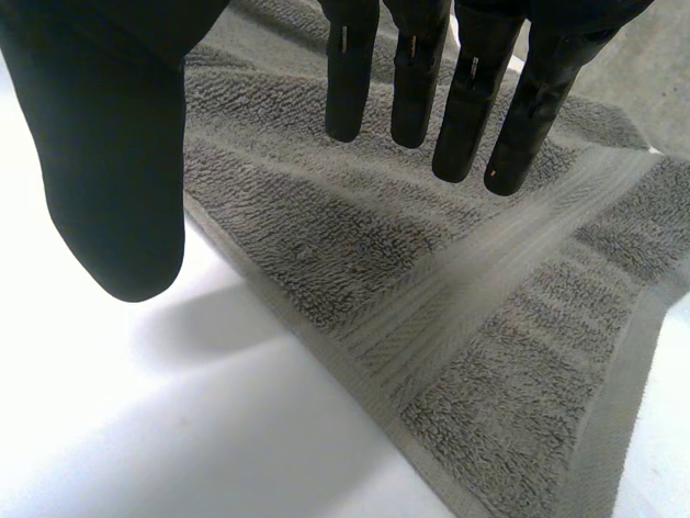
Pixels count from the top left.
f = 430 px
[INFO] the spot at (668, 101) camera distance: 552 millimeters
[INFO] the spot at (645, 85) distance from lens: 564 millimeters
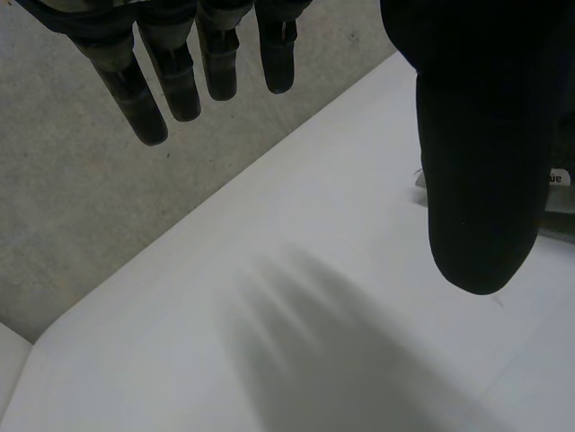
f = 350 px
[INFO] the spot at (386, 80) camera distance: 588 millimeters
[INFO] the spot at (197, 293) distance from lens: 375 millimeters
